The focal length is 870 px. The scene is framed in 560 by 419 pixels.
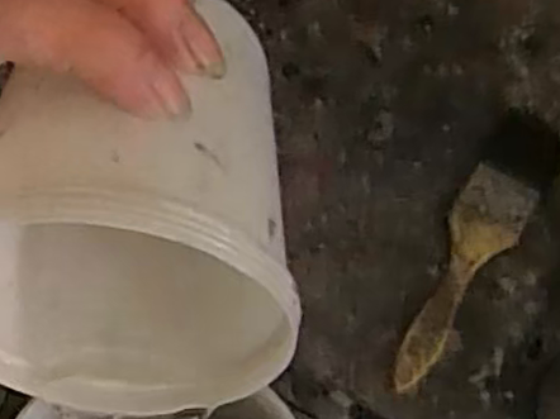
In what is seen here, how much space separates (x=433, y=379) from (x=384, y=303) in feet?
0.181

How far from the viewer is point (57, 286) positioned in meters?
0.256

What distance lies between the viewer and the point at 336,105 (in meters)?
0.588

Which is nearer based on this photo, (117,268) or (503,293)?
(117,268)

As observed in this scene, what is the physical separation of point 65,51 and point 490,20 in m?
0.471

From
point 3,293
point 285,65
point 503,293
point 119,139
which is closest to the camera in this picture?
point 119,139

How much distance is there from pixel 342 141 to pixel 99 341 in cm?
35.0

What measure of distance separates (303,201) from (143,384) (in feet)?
1.064

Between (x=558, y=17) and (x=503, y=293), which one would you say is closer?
(x=503, y=293)

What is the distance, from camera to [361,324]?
528 mm

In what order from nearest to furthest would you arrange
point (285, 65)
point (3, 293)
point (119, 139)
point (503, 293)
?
point (119, 139), point (3, 293), point (503, 293), point (285, 65)

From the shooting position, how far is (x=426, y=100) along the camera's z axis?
59.5 cm

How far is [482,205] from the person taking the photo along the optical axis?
0.553 metres

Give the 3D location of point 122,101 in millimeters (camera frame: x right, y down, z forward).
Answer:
(-36, -25, 201)

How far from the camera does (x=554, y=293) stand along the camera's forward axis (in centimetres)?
54.1

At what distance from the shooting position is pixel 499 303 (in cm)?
53.9

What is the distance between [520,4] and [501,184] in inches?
5.44

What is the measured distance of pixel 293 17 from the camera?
0.615 metres

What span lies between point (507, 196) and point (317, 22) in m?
0.177

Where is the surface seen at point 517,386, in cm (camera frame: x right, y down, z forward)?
(14.4, 10.8, 52.4)

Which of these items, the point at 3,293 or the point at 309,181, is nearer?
the point at 3,293

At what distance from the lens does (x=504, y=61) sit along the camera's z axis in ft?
1.973

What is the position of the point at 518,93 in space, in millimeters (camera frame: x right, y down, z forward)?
(158, -76, 593)
